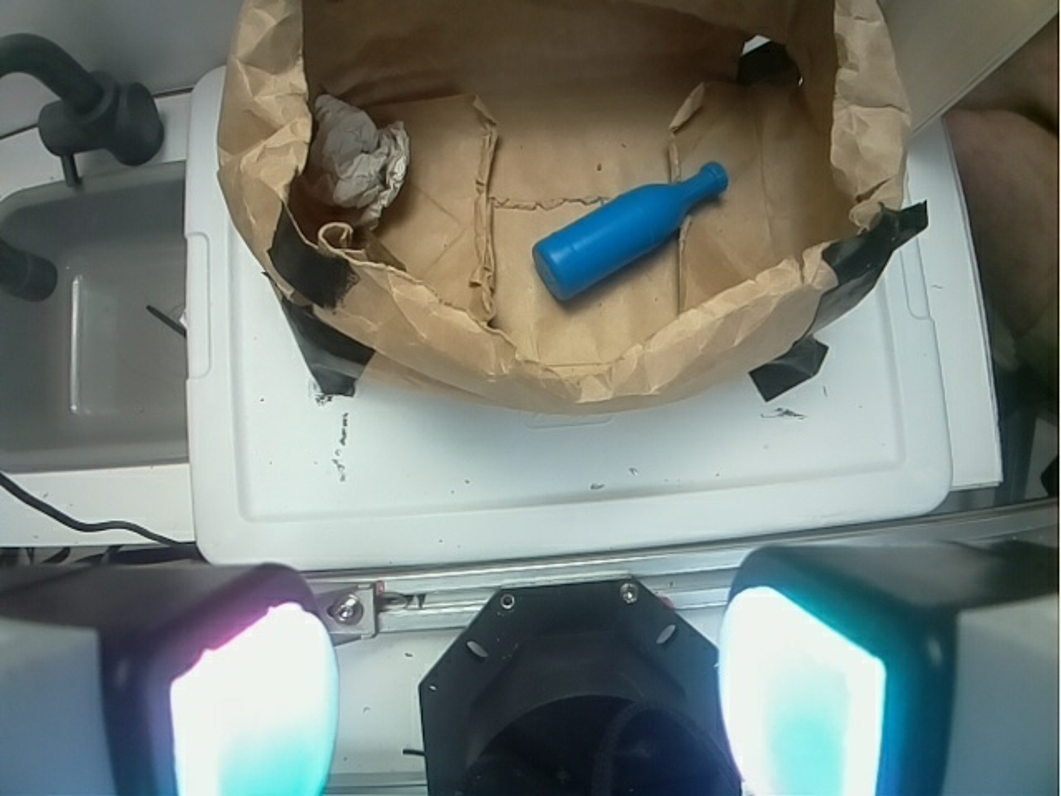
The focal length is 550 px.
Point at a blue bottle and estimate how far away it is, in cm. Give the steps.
Location: (627, 234)
Opposite edges: (541, 278), (727, 173)
Apparent size = √((727 - 541)² + (278 - 173)²) = 214 px
True size ≈ 11.4 cm
Distance = focal length · true size / apparent size = 550 · 11.4 / 214 = 29.3 cm
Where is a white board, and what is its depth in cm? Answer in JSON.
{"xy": [546, 465], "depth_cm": 29.0}
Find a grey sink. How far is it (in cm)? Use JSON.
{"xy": [93, 324], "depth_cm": 31.1}
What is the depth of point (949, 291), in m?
0.29
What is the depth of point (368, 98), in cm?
29.9
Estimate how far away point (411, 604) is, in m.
0.29
